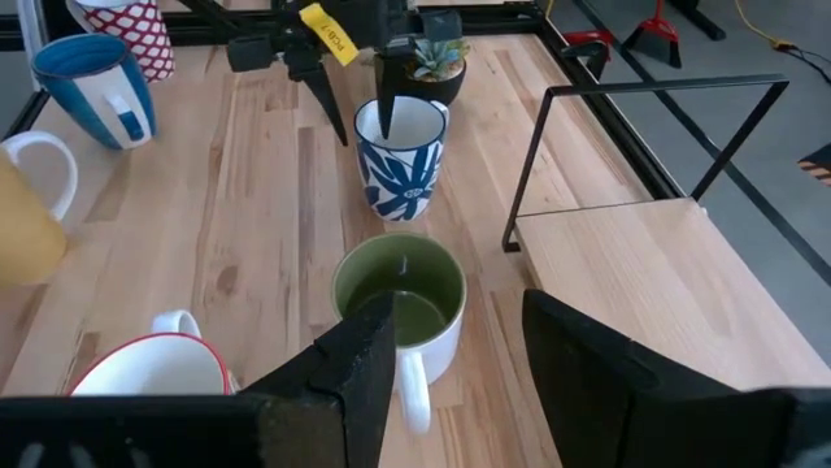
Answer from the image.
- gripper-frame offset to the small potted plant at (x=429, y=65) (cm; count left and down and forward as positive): +0, -7, +44
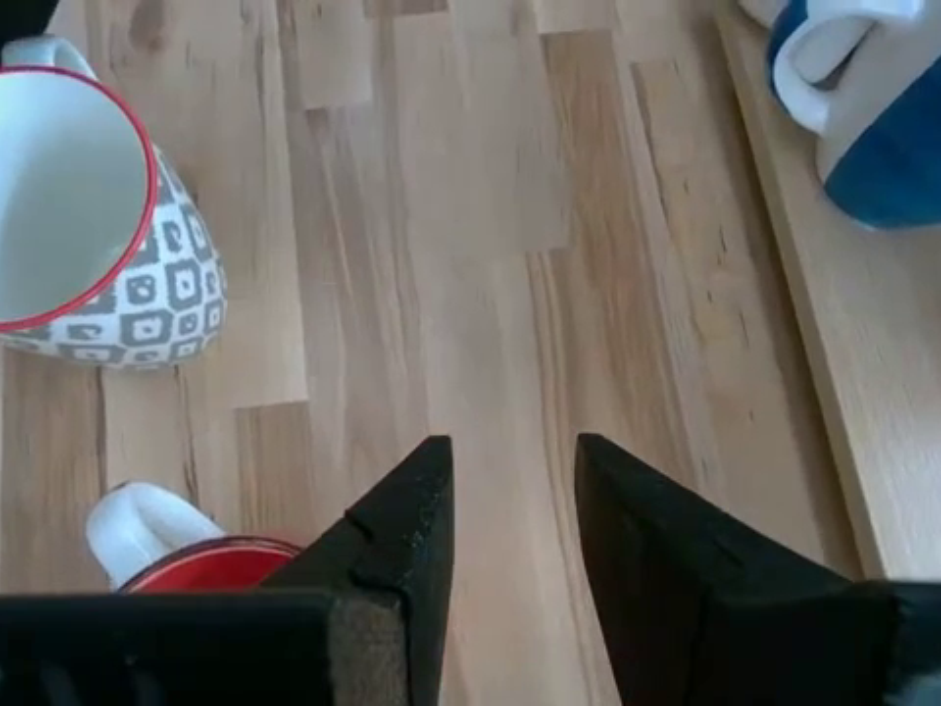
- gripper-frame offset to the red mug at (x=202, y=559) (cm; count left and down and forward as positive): +8, +5, +4
